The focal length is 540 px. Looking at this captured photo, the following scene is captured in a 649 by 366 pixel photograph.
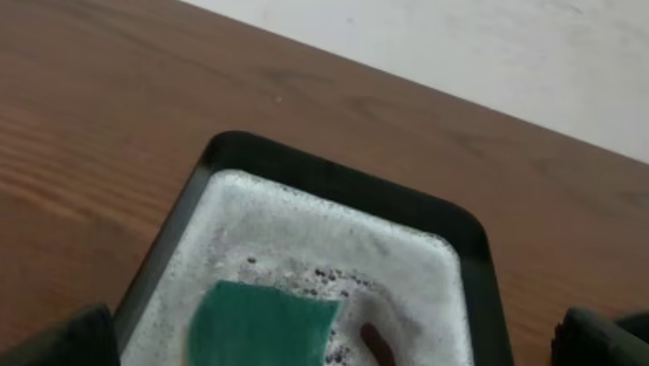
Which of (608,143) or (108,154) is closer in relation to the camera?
(108,154)

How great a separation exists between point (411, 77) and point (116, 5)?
0.319m

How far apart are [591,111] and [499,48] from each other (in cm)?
14.6

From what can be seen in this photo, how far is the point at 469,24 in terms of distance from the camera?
1.857 ft

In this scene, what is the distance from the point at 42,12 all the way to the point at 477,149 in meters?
0.417

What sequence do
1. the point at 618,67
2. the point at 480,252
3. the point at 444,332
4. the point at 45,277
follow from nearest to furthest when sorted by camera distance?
the point at 45,277
the point at 444,332
the point at 480,252
the point at 618,67

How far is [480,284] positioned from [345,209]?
0.329ft

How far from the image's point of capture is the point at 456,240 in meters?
0.372

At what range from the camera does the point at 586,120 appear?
24.82 inches

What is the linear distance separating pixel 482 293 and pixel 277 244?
0.441 feet

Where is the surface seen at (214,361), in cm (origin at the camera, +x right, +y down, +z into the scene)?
(-5.0, 8.0, 25.0)

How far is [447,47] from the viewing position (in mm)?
583

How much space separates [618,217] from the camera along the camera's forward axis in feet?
1.711

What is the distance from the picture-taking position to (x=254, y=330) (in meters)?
0.268

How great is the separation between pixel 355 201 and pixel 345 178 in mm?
18

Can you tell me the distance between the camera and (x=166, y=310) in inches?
10.33

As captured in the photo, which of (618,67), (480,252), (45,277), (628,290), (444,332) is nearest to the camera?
(45,277)

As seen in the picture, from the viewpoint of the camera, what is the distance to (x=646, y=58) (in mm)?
581

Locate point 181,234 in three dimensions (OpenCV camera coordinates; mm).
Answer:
(-78, 28, 300)

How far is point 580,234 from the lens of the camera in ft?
1.544

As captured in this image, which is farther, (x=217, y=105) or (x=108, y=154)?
(x=217, y=105)

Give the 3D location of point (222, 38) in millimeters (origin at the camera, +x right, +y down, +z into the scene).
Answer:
(-102, -144, 531)

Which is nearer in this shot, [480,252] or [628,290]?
[480,252]
